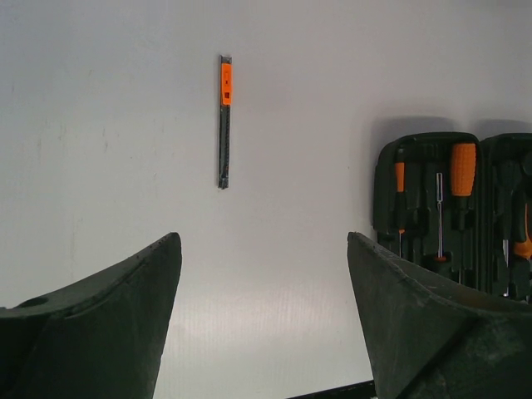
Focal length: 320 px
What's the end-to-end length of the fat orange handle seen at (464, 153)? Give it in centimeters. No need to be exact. 6
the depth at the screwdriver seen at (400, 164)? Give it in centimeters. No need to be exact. 36
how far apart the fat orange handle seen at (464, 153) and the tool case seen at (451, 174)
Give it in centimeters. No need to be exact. 3
